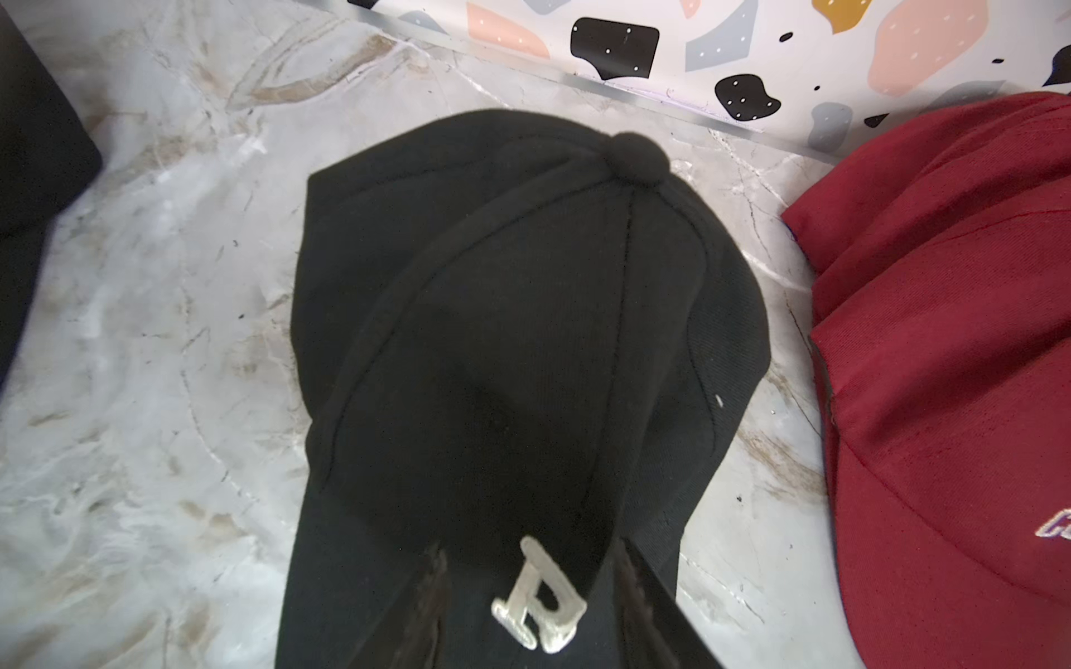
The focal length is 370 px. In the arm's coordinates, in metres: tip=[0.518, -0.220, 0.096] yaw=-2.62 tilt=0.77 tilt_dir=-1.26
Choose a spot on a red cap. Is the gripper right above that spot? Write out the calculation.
Red cap: at (931, 231)
Spot straight below the gripper: (495, 519)
Error right in the image: about 0.189 m
Error up in the image: about 0.116 m
Image right, in the arm's axes = (cos(yaw), sin(yaw)) = (cos(-2.62), sin(-2.62)) = (-0.867, -0.498)
Image up, in the arm's axes = (-sin(yaw), cos(yaw)) = (0.498, -0.867)
Move = error right * image right + error up * image up = 0.189 * (-0.867, -0.498) + 0.116 * (0.498, -0.867) = (-0.106, -0.195) m
Target = tip + move = (0.518, -0.220) + (-0.106, -0.195) = (0.412, -0.415) m
Length of the move = sqrt((-0.106)^2 + (-0.195)^2) = 0.222 m
Lined up (within 0.02 m)? 0.222 >= 0.02, so no
